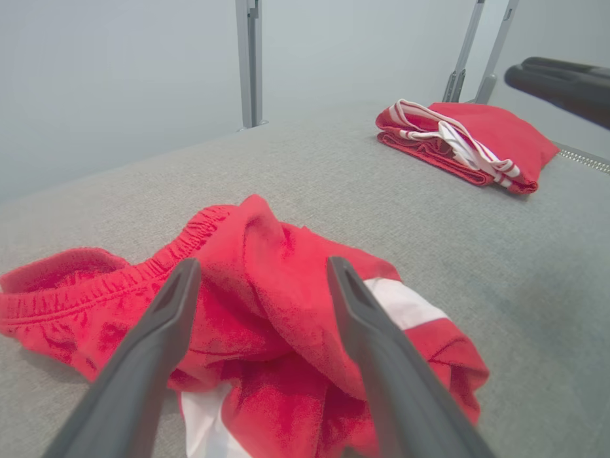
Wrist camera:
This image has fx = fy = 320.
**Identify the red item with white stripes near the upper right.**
It is a folded piece of red fabric with white stripes.

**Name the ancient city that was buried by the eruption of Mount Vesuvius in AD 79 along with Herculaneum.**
Pompeii

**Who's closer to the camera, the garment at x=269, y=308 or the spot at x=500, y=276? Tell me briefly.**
The garment at x=269, y=308, by the look of it.

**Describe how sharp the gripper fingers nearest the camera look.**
Blurry and out of focus

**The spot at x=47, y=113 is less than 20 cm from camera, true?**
Nope

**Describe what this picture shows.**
A robot gripper is poised over a crumpled red and white piece of fabric on a grey surface, with a folded red and white bundle of cloth farther back.

